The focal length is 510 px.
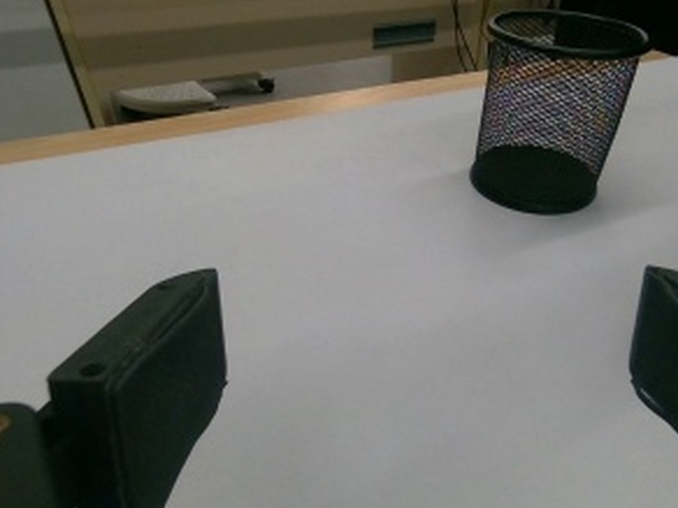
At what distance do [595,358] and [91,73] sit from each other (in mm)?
1389

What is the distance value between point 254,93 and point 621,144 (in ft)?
6.148

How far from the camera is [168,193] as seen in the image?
1.088 ft

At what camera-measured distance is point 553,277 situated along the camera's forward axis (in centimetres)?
25.4

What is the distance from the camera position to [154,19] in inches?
50.14

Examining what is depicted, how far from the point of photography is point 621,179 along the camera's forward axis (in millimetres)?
334

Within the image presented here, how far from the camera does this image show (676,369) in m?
0.080

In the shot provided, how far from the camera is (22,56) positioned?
118.9 centimetres

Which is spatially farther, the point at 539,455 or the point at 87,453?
the point at 539,455

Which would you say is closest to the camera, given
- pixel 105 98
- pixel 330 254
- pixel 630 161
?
pixel 330 254

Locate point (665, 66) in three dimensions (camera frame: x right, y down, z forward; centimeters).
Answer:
(35.4, -20.4, 52.4)

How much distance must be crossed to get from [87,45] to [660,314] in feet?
4.698

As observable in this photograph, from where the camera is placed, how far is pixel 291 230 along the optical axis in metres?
0.295

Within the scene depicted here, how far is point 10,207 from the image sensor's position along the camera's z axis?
0.322 meters

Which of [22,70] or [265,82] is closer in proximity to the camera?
[22,70]

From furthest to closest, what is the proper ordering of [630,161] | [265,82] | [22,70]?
[265,82] > [22,70] > [630,161]

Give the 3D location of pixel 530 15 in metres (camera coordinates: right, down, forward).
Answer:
(0.118, -0.148, 0.305)

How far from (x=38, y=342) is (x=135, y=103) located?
177.4cm

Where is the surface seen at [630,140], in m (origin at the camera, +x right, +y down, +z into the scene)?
(0.229, -0.090, 0.381)

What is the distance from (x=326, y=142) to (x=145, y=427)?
1.105 ft

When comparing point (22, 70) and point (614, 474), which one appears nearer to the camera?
point (614, 474)

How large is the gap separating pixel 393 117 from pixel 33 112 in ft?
3.781

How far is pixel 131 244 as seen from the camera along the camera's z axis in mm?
288
